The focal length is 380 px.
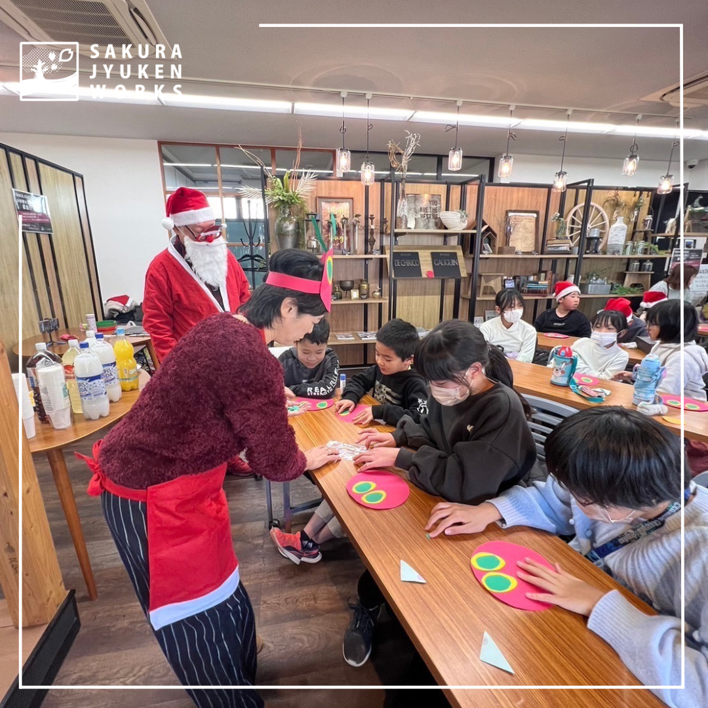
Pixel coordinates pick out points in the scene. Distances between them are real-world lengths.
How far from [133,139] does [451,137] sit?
400cm

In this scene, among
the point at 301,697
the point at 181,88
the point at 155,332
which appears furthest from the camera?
the point at 181,88

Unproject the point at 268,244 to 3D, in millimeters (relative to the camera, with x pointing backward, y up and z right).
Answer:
(-4047, 1157, -902)

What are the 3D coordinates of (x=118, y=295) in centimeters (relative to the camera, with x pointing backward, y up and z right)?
(-519, 78, -319)

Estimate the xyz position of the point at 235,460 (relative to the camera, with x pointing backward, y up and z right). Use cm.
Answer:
(-163, -45, -50)

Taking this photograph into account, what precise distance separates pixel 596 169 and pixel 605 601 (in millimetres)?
7334

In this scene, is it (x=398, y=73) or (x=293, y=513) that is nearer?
(x=293, y=513)

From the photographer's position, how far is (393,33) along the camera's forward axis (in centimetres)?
246

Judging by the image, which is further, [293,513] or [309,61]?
[309,61]

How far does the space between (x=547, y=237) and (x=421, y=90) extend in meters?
2.60

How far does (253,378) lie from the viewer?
841 mm

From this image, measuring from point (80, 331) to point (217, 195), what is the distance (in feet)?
8.86

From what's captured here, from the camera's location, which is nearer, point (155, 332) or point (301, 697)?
point (301, 697)

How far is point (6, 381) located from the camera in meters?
1.21

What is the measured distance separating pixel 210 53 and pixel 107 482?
3.05 meters

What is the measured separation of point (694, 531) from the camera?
2.32ft

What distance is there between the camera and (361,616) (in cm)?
145

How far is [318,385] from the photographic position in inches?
78.4

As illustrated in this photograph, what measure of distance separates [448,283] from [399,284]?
0.64m

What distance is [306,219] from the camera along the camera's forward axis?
3.94 meters

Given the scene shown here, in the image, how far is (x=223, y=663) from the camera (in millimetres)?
996

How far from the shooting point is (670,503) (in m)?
0.76

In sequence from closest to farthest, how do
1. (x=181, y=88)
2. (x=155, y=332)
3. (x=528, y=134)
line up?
1. (x=155, y=332)
2. (x=181, y=88)
3. (x=528, y=134)
